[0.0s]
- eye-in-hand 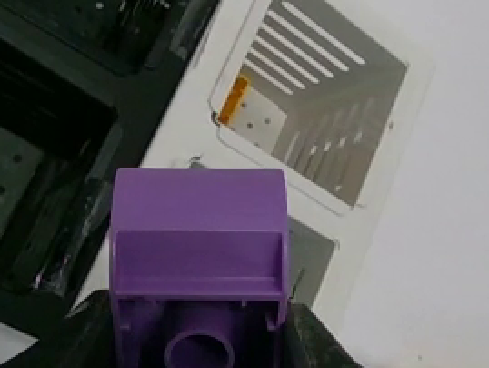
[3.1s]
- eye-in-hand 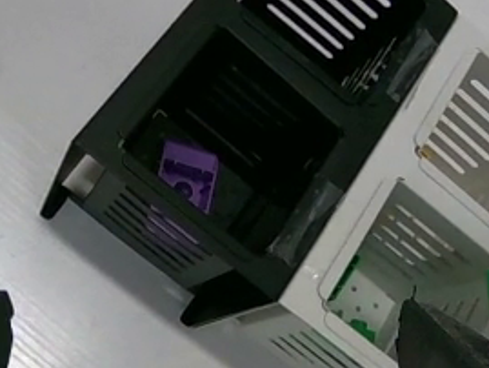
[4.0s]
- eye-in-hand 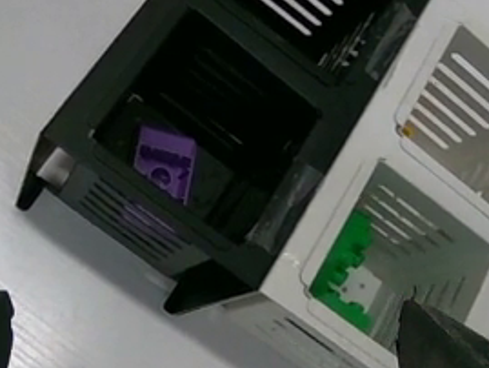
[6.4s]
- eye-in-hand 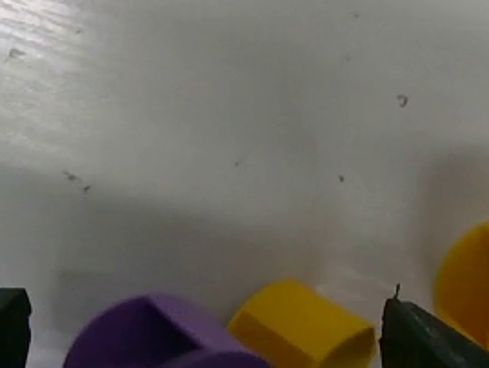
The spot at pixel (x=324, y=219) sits 17.1cm from the camera.
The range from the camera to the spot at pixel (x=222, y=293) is 17.1cm.
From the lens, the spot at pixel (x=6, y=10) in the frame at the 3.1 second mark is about 42.4cm away.
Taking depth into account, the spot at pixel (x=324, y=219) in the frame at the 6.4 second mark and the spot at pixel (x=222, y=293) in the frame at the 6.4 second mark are 3.0cm apart.
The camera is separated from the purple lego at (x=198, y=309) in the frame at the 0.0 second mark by 13.3cm.
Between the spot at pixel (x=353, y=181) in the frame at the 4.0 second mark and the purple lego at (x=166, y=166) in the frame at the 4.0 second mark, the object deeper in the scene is the purple lego at (x=166, y=166) in the frame at the 4.0 second mark.
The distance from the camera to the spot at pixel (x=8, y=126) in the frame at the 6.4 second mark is 15.7cm.
